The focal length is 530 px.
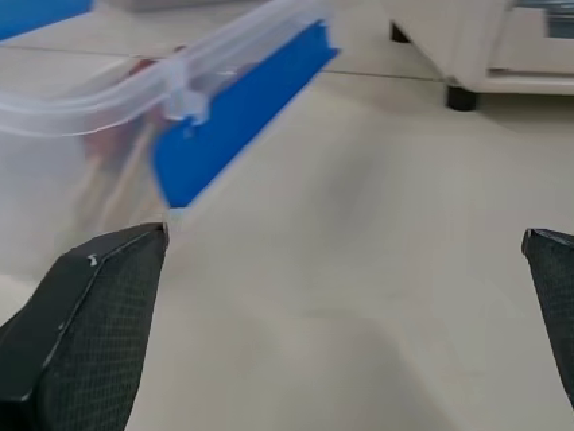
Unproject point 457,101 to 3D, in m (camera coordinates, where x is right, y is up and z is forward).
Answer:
(0.095, 0.064, 0.290)

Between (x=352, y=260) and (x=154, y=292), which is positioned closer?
(x=154, y=292)

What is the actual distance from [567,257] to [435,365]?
70mm

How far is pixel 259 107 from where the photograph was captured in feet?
0.652

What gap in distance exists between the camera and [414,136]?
264 millimetres

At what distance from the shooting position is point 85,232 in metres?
0.169

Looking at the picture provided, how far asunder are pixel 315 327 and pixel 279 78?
104 millimetres

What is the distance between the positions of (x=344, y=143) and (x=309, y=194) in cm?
5.0

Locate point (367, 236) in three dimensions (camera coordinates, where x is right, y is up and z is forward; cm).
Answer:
(3.0, -0.8, 19.6)

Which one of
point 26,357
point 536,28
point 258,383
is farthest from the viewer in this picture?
point 536,28

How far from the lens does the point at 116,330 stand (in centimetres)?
7.7

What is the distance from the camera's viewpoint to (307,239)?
19.3 cm

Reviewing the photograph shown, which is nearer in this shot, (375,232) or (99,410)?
(99,410)

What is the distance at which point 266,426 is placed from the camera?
0.128 meters

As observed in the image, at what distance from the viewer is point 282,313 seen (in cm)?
16.2

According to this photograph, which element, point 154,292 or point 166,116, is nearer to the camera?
point 154,292

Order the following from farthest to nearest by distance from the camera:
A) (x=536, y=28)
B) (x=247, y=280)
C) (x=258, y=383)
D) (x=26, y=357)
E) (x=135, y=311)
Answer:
(x=536, y=28) > (x=247, y=280) > (x=258, y=383) > (x=135, y=311) > (x=26, y=357)

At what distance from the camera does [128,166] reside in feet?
0.511

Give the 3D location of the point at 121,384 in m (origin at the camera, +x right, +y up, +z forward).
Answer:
(-0.024, -0.025, 0.079)

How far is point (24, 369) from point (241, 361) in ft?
0.295

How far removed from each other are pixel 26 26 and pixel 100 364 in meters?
0.214

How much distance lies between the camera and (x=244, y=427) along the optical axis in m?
0.126

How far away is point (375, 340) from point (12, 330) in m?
0.110
